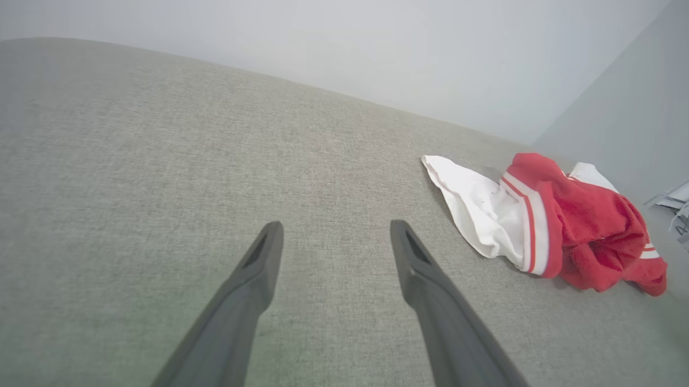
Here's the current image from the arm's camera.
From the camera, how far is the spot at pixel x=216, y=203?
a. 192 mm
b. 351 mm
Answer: a
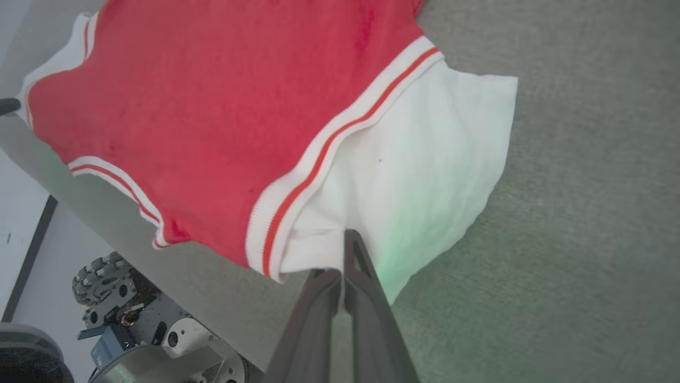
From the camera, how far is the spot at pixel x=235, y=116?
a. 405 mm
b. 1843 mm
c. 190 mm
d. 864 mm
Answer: c
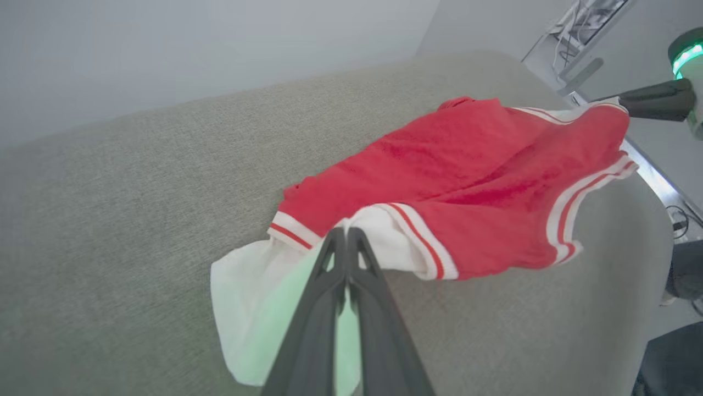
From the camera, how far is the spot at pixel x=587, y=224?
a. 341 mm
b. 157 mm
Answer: a
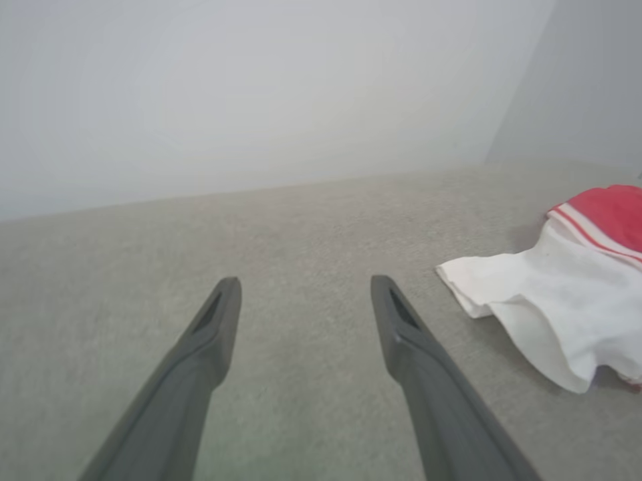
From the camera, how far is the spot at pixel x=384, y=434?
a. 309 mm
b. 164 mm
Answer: b
